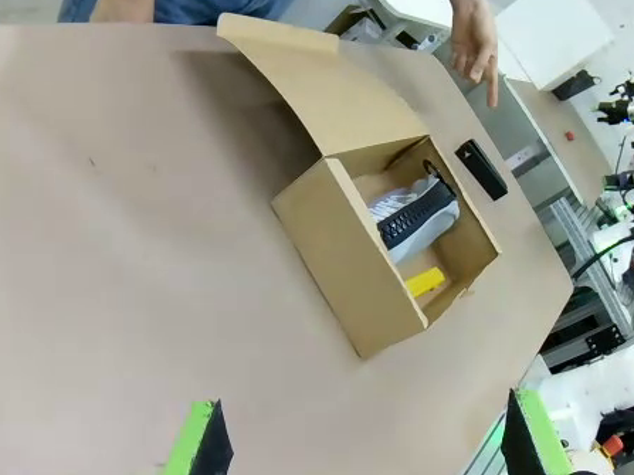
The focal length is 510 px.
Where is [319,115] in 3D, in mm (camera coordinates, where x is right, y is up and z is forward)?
(3, 119, 491)

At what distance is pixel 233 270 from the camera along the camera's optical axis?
1.462ft

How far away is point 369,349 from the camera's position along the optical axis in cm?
49.1

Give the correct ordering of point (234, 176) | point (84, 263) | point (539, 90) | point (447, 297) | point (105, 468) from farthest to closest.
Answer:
1. point (539, 90)
2. point (447, 297)
3. point (234, 176)
4. point (84, 263)
5. point (105, 468)

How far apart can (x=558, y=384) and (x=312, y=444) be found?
0.662 meters

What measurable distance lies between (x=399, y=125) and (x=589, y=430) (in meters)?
0.693

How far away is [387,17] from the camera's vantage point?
117.7 cm

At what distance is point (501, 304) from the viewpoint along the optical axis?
73.7 centimetres

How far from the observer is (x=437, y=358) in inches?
22.68

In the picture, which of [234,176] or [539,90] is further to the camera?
[539,90]

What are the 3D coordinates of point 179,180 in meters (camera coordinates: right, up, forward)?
(-0.124, 0.051, 0.450)

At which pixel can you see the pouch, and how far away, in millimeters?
(421,209), 522 millimeters

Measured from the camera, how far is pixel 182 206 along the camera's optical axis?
44.0 centimetres

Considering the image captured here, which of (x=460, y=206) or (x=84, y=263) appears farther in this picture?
(x=460, y=206)

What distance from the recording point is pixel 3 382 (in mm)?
277

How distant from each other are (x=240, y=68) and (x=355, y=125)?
0.168 metres

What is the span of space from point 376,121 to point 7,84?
380 mm

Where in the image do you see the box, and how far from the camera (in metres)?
(358,265), 0.471 metres

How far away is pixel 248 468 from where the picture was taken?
1.192 ft
